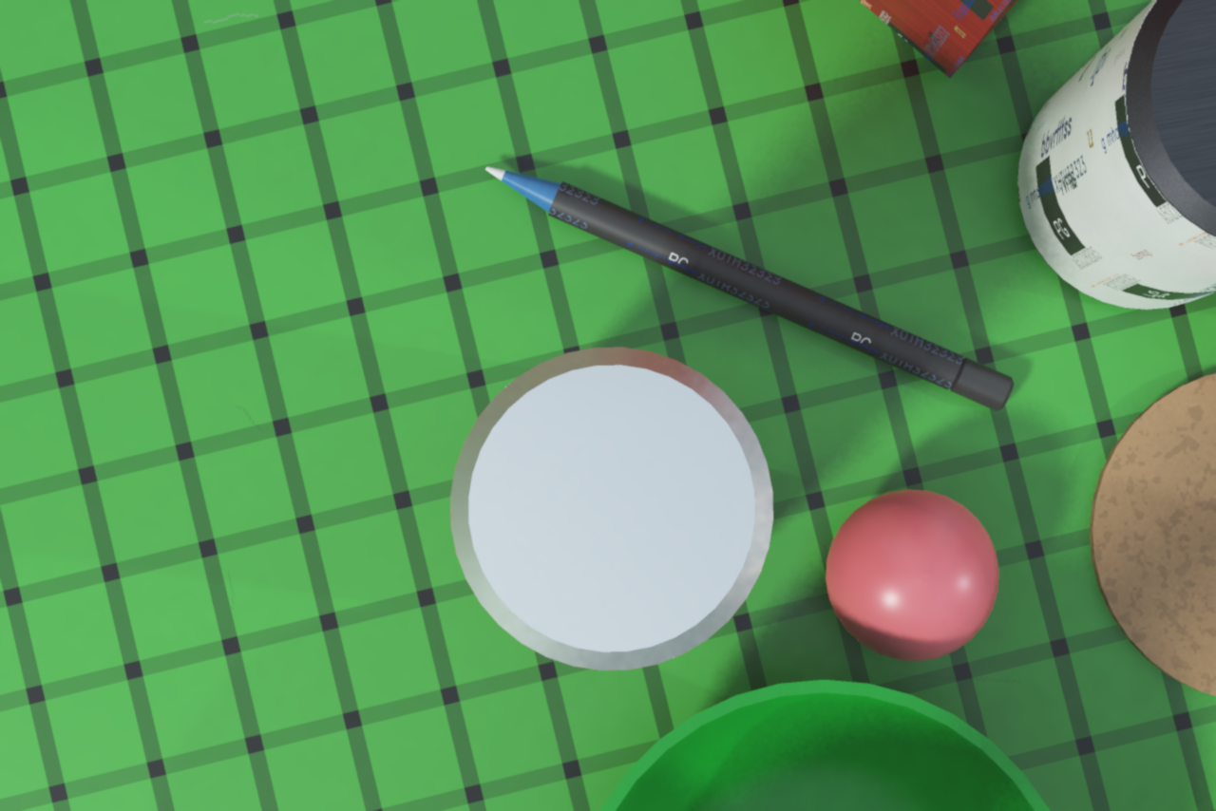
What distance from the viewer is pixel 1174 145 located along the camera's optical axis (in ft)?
1.378

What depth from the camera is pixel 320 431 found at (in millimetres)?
539

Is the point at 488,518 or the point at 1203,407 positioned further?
the point at 1203,407

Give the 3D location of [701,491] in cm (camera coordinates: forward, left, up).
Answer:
(41.6, -1.9, -1.7)

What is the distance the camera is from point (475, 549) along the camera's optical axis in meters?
0.416

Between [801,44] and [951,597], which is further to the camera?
[801,44]

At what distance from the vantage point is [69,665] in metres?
0.536

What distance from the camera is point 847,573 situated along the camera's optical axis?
50.3 centimetres

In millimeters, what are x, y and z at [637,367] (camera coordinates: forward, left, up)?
(418, -6, 8)

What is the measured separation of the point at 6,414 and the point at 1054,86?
0.948 ft

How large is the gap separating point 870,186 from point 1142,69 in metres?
0.127

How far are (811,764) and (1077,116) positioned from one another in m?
0.177

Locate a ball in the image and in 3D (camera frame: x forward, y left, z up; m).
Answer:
[912,575], at (0.495, -0.073, -0.041)

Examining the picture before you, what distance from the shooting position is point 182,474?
539 millimetres

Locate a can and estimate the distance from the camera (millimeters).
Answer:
(611, 508), 416 millimeters

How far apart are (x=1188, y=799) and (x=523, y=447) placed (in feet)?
0.737

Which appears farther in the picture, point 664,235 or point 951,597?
point 664,235

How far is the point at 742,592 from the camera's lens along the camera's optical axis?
0.418 m

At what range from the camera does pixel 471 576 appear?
1.372ft
